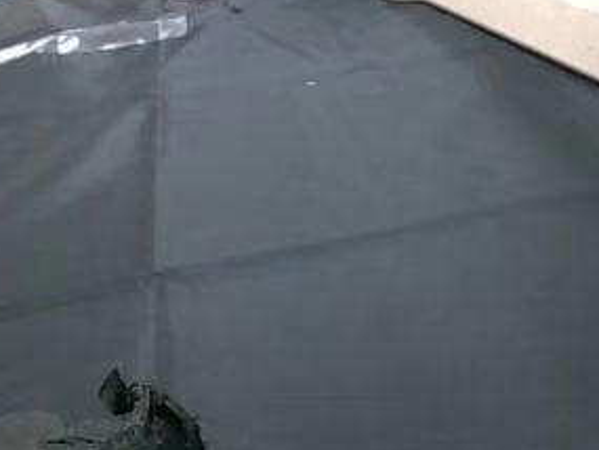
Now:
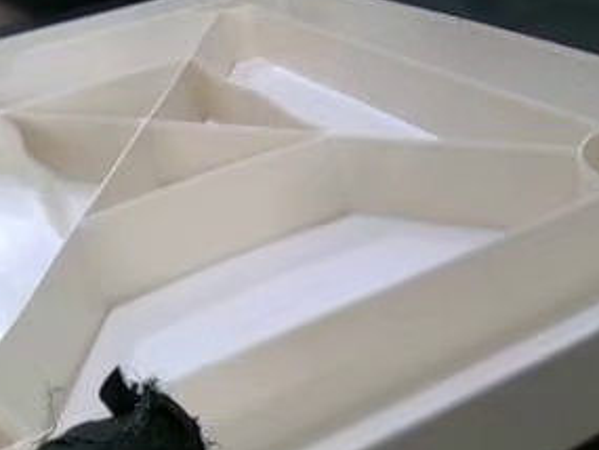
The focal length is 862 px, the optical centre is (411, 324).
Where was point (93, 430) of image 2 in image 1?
on the gripper
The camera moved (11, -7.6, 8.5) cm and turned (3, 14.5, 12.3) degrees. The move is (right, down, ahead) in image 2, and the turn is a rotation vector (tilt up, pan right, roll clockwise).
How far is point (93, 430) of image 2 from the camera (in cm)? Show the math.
Match in image 1: it moves with the camera, so can't triangulate
Estimated depth ≈ 8.9 cm
